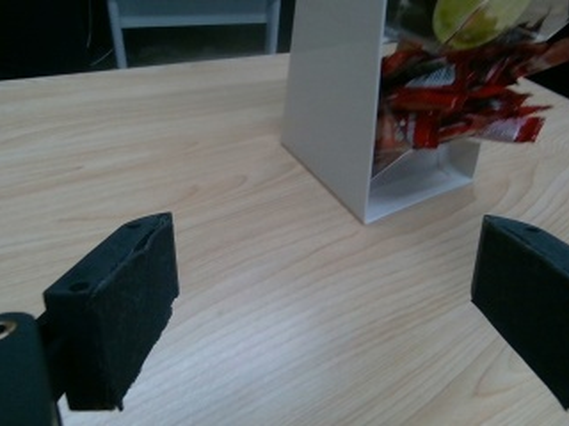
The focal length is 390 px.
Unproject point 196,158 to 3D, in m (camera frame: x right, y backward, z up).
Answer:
(-0.076, -0.336, 0.047)

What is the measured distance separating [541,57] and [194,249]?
0.256 metres

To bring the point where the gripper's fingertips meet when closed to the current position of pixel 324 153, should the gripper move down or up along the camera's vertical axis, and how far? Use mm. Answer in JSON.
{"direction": "up", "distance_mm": 56}

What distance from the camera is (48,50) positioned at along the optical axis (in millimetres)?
1388

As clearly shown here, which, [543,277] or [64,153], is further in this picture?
[64,153]

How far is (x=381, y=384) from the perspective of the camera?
8.12 inches

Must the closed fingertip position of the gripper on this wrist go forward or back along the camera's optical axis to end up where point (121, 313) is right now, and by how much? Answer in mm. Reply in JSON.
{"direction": "back", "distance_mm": 42}

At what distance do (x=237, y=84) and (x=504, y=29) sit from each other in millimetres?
298

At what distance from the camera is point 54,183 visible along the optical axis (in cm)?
29.2

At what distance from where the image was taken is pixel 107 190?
293 mm

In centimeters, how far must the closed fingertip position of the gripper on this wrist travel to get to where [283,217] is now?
18.2

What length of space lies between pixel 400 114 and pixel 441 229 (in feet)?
0.354

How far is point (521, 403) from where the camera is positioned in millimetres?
207

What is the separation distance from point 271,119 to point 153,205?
0.550 feet

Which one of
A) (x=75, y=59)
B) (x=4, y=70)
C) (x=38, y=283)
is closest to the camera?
(x=38, y=283)

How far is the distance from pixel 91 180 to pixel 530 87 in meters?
0.598

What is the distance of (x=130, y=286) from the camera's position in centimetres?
7.5

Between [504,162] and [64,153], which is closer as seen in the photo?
[64,153]

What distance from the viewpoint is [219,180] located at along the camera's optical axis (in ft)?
1.044

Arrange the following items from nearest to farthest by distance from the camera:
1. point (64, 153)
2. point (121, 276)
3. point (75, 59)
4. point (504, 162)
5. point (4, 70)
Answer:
point (121, 276) < point (64, 153) < point (504, 162) < point (75, 59) < point (4, 70)

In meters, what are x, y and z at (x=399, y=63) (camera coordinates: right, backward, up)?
(0.070, -0.234, 0.092)

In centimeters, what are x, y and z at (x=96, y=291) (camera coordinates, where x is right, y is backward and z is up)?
(-3.1, -6.4, -1.3)

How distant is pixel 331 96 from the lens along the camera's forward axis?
28.6 centimetres

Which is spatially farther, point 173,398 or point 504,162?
point 504,162

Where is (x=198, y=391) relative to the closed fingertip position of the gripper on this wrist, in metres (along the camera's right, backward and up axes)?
(-0.054, -0.079, -0.082)

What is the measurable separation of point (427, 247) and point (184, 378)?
192mm

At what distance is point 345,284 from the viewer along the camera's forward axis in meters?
0.254
